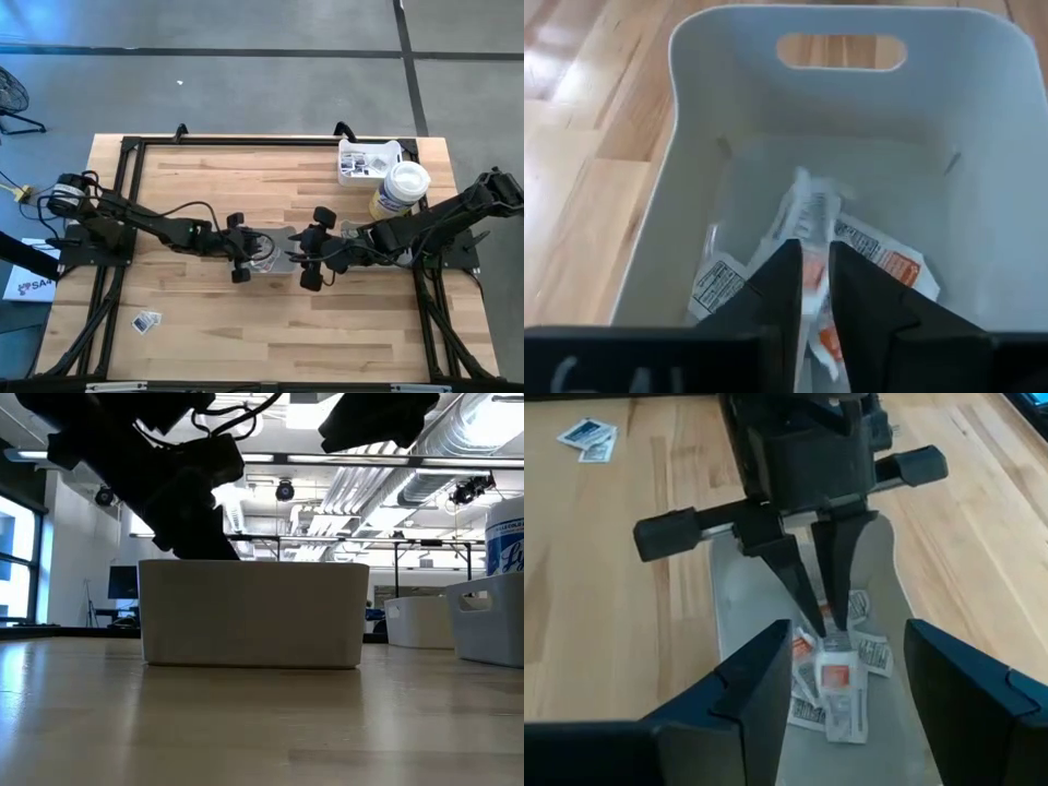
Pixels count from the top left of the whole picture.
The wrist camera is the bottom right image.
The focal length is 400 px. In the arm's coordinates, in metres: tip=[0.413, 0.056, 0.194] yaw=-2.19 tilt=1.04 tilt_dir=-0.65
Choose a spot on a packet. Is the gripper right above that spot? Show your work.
Packet: at (835, 675)
Spot straight below the gripper: (820, 780)
Error right in the picture ≈ 0.011 m
Error up in the picture ≈ 0.069 m
Picture right, in the arm's axes = (cos(yaw), sin(yaw)) = (cos(-2.19), sin(-2.19)) = (-0.580, -0.814)
Picture up, in the arm's axes = (-sin(yaw), cos(yaw)) = (0.814, -0.580)
Move = error right * picture right + error up * picture up = 0.011 * (-0.580, -0.814) + 0.069 * (0.814, -0.580) = (0.050, -0.049) m
Goal = tip + move = (0.413, 0.056) + (0.050, -0.049) = (0.463, 0.007) m
Length of the move = sqrt(0.050^2 + (-0.049)^2) = 0.070 m
Lined up (within 0.02 m)? 0.070 >= 0.02, so no
